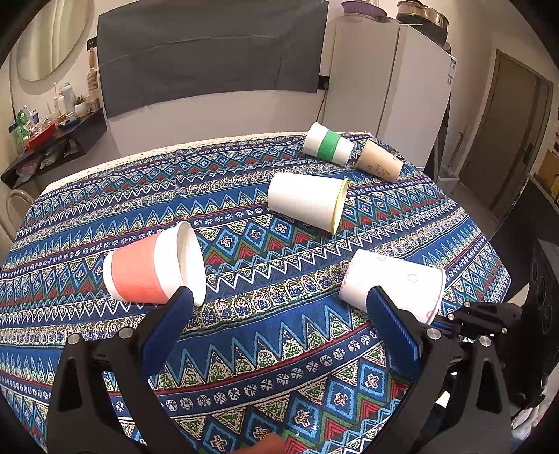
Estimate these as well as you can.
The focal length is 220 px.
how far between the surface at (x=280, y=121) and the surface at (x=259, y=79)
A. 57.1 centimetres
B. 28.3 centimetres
B. 28.3 centimetres
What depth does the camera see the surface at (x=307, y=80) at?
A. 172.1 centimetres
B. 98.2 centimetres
B. 98.2 centimetres
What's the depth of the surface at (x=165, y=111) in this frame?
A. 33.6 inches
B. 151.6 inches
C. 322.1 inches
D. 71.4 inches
A. 33.6 inches
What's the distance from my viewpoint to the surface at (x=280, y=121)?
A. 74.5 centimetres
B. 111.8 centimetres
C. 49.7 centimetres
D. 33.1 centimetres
B. 111.8 centimetres
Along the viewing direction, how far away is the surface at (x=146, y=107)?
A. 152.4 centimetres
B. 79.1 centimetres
B. 79.1 centimetres
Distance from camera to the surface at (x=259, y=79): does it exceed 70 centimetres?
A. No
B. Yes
B. Yes
